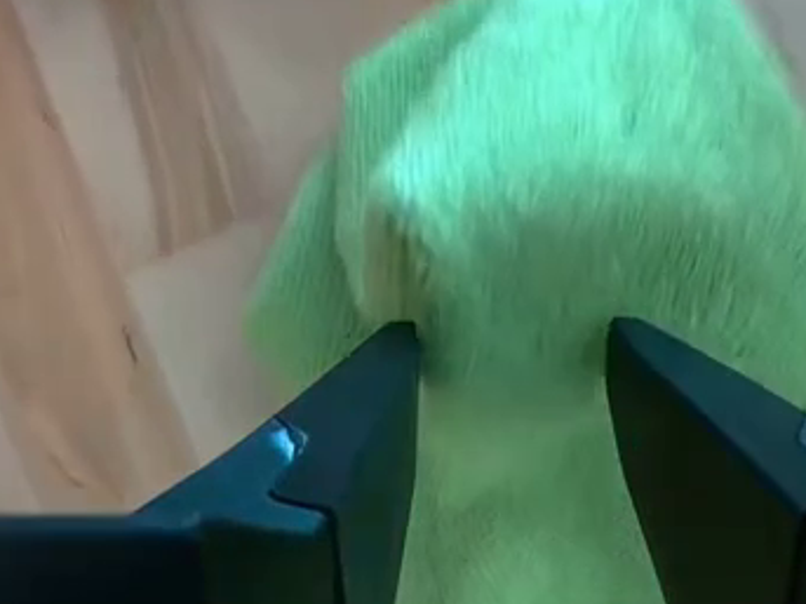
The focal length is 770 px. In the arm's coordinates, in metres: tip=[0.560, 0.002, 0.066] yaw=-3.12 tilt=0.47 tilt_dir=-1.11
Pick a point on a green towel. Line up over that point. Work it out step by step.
Green towel: at (652, 212)
Going straight down, the gripper lands at: (531, 360)
Gap right in the image ≈ 0.017 m
Gap up in the image ≈ 0.021 m
Image right, in the arm's axes = (cos(yaw), sin(yaw)) = (cos(-3.12), sin(-3.12)) = (-1.000, -0.022)
Image up, in the arm's axes = (-sin(yaw), cos(yaw)) = (0.022, -1.000)
Move = gap right * image right + gap up * image up = 0.017 * (-1.000, -0.022) + 0.021 * (0.022, -1.000) = (-0.017, -0.021) m
Target = tip + move = (0.560, 0.002) + (-0.017, -0.021) = (0.543, -0.019) m
Length of the move = sqrt((-0.017)^2 + (-0.021)^2) = 0.027 m
Already lined up (within 0.02 m)? 0.027 >= 0.02, so no
